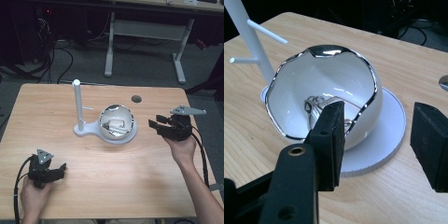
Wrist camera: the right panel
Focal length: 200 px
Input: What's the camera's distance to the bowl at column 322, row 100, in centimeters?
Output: 29.5 cm from the camera.
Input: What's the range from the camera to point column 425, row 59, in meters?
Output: 0.380 m or so.
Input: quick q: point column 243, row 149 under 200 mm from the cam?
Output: No
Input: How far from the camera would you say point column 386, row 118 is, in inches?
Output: Somewhere near 11.1 in.
